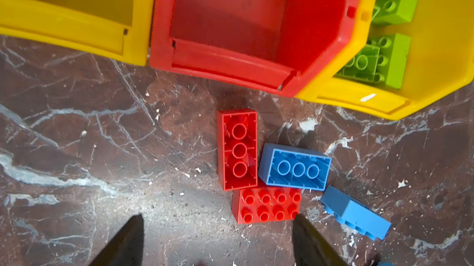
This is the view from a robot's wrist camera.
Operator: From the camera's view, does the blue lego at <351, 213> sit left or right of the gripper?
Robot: Right
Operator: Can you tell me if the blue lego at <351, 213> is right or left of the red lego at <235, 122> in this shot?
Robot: Right
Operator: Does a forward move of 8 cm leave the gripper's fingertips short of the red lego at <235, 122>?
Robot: Yes
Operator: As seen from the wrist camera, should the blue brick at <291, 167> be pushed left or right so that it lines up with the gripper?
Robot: Left
